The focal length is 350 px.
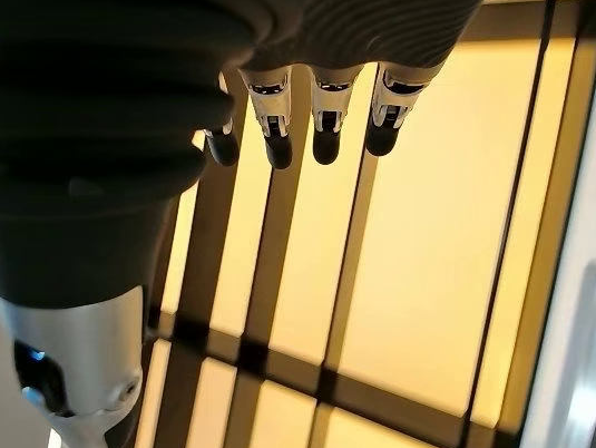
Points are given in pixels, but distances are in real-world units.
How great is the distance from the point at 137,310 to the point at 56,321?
0.59 inches

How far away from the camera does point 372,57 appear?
0.322 feet

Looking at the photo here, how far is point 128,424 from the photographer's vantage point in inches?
3.16

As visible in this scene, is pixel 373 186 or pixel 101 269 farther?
pixel 373 186

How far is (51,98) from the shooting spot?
0.051 metres

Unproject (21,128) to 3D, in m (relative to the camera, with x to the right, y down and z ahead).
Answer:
(-0.041, -0.014, 0.051)

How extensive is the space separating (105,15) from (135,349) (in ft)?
0.212

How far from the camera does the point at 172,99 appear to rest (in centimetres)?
6.1

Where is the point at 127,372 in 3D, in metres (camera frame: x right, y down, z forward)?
(-0.039, 0.034, 0.076)

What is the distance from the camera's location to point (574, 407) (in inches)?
14.50

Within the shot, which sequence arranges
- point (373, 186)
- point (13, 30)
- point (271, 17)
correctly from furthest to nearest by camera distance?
point (373, 186) > point (271, 17) > point (13, 30)

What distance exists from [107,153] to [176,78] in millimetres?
17

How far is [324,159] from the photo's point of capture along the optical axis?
0.196 meters

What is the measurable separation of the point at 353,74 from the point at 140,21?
0.085 meters

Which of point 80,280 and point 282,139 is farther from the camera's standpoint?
point 282,139

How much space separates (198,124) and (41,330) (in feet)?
0.163

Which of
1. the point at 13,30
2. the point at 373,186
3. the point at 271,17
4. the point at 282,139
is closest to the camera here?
the point at 13,30

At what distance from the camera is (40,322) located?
0.207 feet

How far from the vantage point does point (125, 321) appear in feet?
0.234

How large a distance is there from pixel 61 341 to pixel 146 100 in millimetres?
49

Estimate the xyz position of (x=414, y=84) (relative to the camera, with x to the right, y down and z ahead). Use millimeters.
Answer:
(36, -43, 117)

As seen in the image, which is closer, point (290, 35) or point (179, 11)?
point (179, 11)

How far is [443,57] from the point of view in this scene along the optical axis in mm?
103
